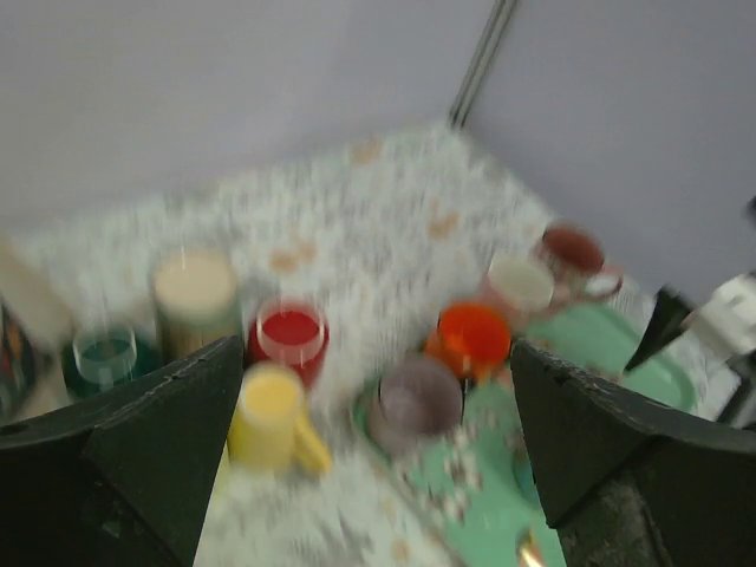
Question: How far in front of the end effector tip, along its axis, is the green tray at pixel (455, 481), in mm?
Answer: 83 millimeters.

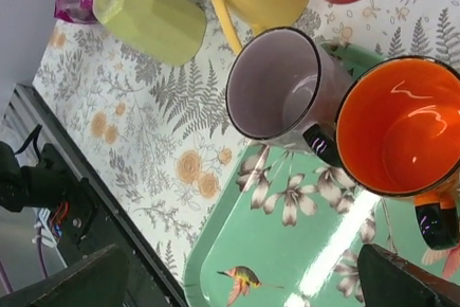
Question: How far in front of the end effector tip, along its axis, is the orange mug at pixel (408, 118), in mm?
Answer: 182 millimeters.

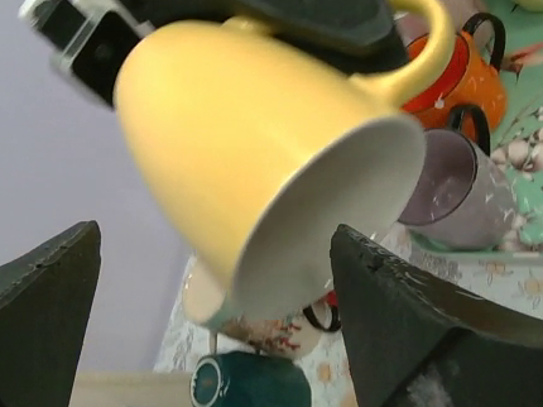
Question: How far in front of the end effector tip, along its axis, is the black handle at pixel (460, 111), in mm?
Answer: 234 millimeters.

